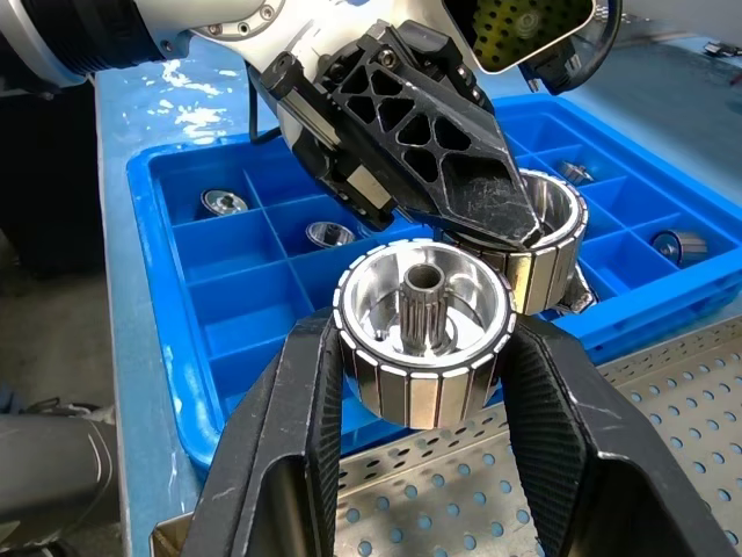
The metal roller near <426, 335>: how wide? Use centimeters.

Something like 3.3 centimeters.

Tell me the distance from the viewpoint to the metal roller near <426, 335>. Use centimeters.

Looks like 9.0 centimeters.

